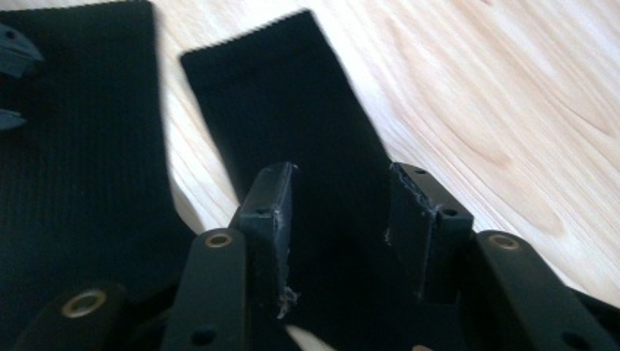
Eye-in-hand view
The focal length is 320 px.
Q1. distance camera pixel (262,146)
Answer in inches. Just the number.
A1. 5.8

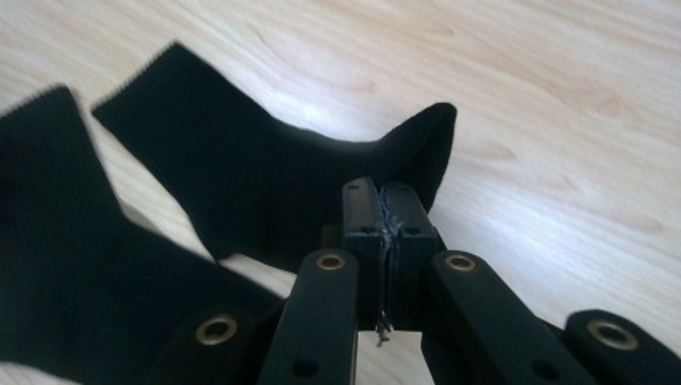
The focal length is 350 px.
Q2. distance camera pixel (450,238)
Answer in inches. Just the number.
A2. 7.5

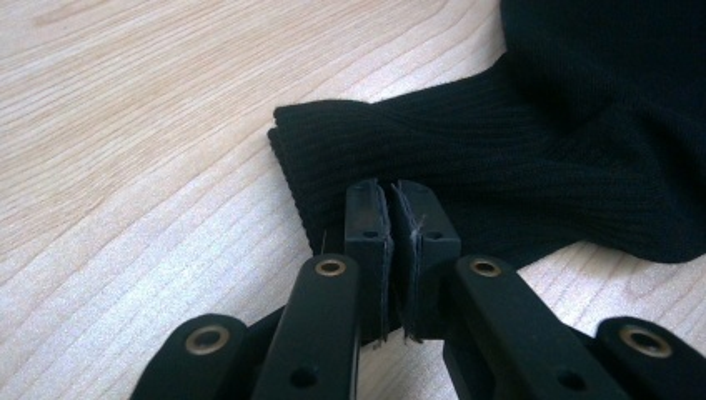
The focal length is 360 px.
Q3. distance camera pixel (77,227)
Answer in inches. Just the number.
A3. 4.7

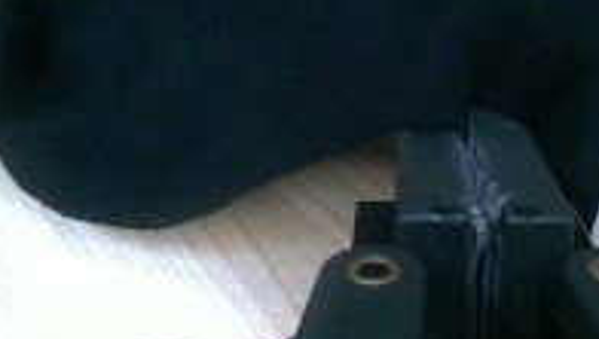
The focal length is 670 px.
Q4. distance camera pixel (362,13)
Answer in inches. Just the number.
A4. 5.7

